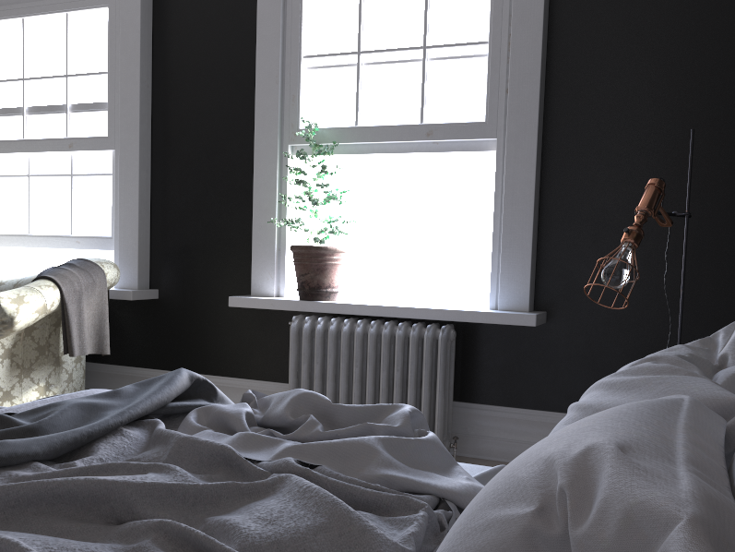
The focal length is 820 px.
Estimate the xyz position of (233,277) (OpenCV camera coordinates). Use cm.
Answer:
(-92, 1, 562)

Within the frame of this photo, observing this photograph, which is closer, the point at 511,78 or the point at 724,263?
the point at 724,263

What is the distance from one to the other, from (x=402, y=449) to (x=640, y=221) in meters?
1.78

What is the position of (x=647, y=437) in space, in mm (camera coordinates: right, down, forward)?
(377, 217, 1102)

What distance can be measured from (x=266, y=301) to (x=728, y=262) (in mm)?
2686

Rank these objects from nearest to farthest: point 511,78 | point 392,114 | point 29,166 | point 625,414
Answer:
point 625,414
point 511,78
point 392,114
point 29,166

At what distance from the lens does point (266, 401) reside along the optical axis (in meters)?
2.51

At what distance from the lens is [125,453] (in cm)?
215

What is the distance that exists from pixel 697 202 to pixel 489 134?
1198 mm

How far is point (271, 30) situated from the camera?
17.5 feet

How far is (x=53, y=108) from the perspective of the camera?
6.11 meters

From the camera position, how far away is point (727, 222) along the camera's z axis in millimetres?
4438

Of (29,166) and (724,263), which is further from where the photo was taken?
(29,166)

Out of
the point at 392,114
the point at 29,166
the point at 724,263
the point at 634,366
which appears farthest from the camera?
the point at 29,166

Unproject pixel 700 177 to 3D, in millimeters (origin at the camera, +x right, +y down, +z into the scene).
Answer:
(1784, -523, 4485)

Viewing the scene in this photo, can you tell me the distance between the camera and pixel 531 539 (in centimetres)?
101

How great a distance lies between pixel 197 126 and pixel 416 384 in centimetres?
242

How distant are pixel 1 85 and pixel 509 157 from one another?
404cm

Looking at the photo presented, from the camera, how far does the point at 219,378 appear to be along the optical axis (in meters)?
5.68

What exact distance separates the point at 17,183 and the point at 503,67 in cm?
387

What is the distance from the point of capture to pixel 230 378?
5641 mm

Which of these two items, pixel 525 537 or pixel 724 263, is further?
pixel 724 263

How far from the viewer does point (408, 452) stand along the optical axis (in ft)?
6.53
